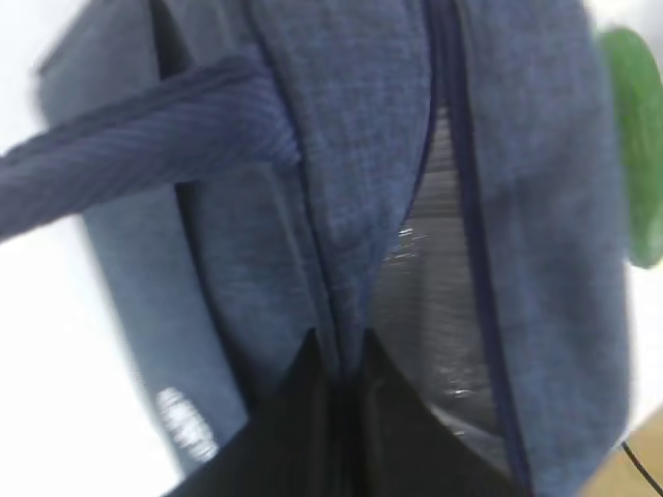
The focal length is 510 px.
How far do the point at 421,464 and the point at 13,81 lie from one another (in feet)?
0.931

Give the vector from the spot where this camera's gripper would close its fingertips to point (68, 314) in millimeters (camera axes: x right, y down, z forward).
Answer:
(-143, 9, 155)

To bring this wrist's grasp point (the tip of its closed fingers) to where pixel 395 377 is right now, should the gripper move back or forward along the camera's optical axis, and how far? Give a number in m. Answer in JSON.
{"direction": "back", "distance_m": 0.027}

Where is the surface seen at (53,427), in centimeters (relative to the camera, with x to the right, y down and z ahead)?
(-14.8, 10.4, 27.4)

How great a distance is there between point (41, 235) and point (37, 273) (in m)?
0.020

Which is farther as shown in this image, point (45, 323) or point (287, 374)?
point (45, 323)

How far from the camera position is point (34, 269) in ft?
0.884

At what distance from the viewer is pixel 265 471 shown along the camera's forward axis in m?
0.066

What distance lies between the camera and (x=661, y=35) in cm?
38.9

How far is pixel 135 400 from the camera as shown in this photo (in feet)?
0.940

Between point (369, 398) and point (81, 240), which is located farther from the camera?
point (81, 240)

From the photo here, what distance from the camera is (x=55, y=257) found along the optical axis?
272mm

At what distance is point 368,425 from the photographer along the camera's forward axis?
79 millimetres

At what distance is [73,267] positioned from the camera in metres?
0.275

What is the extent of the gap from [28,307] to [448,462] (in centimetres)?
26.6

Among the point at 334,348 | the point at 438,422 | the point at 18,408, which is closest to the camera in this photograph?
the point at 438,422

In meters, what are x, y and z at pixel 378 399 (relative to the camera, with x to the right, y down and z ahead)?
(0.008, 0.028, 0.086)

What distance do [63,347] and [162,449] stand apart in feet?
0.261

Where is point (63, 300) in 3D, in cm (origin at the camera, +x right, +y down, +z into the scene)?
(-14.3, 3.7, 27.4)

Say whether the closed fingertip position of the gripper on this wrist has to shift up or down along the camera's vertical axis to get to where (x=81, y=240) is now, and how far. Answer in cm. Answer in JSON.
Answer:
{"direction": "up", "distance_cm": 3.1}

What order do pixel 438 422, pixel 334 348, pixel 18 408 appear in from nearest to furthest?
1. pixel 438 422
2. pixel 334 348
3. pixel 18 408

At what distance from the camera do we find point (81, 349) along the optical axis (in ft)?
0.910

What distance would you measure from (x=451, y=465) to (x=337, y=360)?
3.5 cm

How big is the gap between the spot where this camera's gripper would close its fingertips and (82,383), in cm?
21.5

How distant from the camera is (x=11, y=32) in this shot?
10.32 inches

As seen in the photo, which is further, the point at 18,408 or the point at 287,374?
the point at 18,408

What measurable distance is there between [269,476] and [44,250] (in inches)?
9.91
